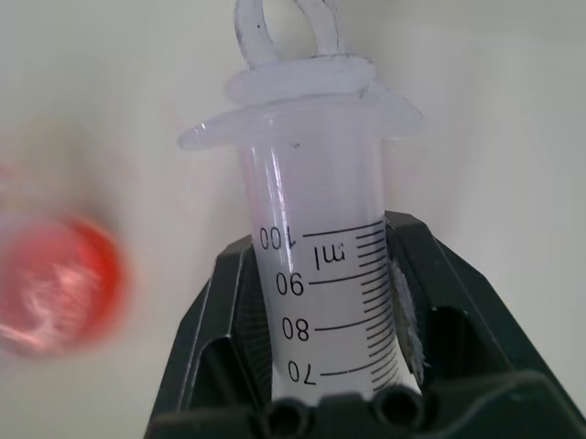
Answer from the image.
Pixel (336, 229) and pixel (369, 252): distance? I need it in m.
0.01 meters
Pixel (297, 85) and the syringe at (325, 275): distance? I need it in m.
0.04 meters
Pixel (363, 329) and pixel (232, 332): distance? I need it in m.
0.03 meters
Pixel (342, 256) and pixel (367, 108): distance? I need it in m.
0.03 meters
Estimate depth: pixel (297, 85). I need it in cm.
7 centimeters
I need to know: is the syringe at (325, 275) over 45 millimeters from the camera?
yep
